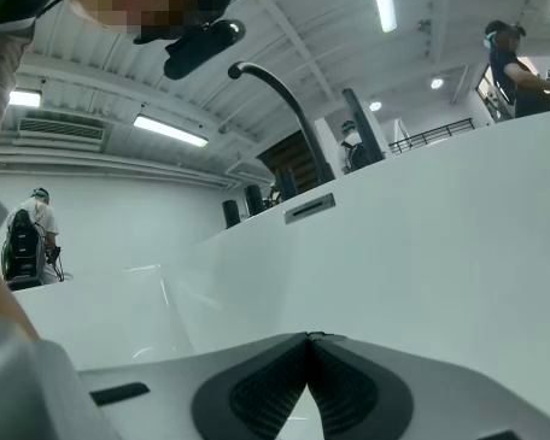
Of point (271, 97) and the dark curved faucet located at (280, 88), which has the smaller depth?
The dark curved faucet located at (280, 88) is in front.

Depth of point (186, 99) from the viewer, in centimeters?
About 229.2cm.

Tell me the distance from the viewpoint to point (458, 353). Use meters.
Its depth is about 0.156m.

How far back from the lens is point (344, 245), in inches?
Maybe 11.6in.

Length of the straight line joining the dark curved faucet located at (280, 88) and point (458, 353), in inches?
Around 25.3in, point to point.

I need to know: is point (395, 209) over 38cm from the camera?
Nope

